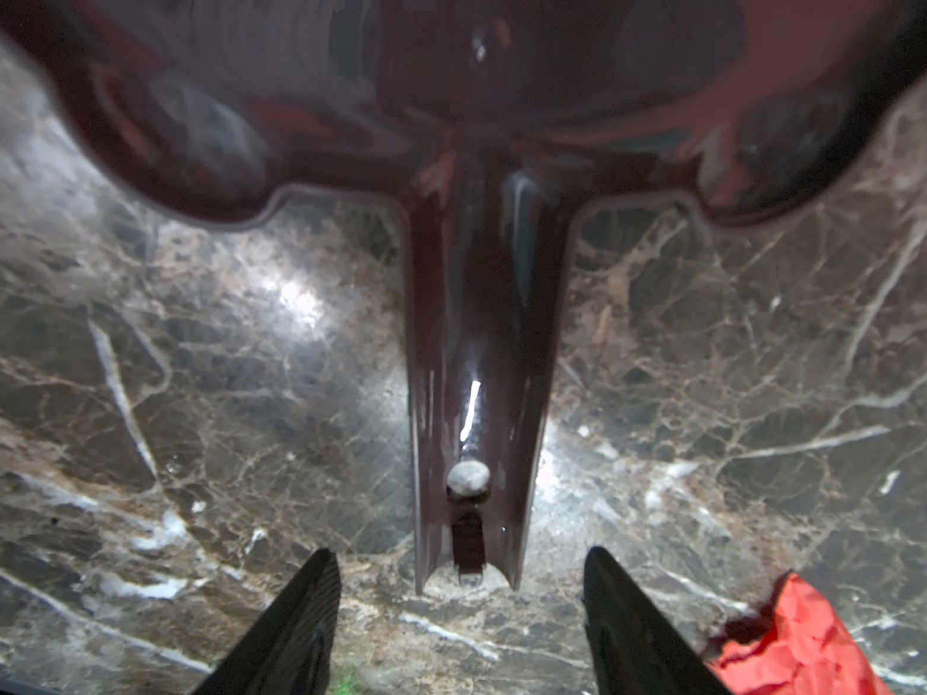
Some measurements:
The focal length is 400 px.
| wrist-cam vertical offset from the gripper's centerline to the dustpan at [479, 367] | 39 millimeters up. |
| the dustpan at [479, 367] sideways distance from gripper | 6 millimeters right. |
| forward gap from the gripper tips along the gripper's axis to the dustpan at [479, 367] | 24 millimeters. |
